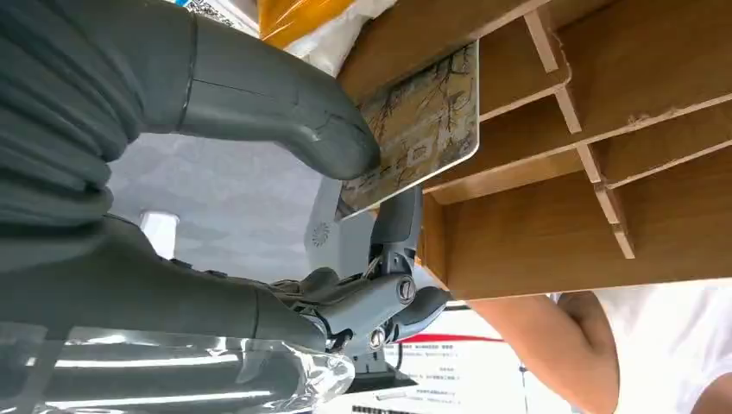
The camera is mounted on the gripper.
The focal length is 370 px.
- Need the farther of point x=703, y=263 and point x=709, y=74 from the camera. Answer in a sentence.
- Comparing how far point x=703, y=263 and point x=709, y=74 are from the camera, the farther is point x=703, y=263.
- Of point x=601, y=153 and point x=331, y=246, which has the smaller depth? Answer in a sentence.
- In the comparison between point x=601, y=153 and point x=331, y=246, the closer to the camera is point x=601, y=153.
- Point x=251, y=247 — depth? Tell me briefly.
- Point x=251, y=247 is at a depth of 143 inches.
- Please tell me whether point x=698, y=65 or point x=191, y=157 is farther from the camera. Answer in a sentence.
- In terms of distance to the camera, between point x=698, y=65 and point x=191, y=157 the larger belongs to point x=191, y=157.
